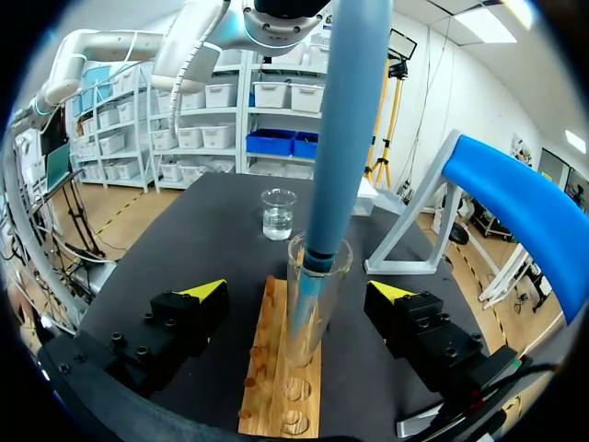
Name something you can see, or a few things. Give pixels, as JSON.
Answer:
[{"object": "beaker", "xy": [278, 215]}, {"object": "clear test tube", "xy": [312, 318]}, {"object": "rack", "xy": [277, 388]}]

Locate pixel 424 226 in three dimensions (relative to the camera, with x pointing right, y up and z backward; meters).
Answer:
(1.511, -0.142, -1.975)

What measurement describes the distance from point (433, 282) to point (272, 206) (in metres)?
0.35

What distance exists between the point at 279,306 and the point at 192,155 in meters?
2.33

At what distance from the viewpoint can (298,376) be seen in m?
0.11

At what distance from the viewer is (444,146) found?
205 millimetres

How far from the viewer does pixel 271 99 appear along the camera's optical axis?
143.1 cm

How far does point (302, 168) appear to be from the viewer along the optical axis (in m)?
2.10

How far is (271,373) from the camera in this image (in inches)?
6.16

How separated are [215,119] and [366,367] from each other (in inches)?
95.25

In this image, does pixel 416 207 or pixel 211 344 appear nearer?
pixel 211 344

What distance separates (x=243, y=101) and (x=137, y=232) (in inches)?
61.02

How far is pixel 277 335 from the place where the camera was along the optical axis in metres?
0.20

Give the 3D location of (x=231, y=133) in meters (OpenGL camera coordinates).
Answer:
(-0.681, 0.823, -1.769)

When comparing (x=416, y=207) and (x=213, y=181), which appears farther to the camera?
(x=213, y=181)

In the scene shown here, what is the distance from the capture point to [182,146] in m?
1.73

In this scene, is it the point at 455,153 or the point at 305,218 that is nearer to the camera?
the point at 455,153

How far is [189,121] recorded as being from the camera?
191.7cm
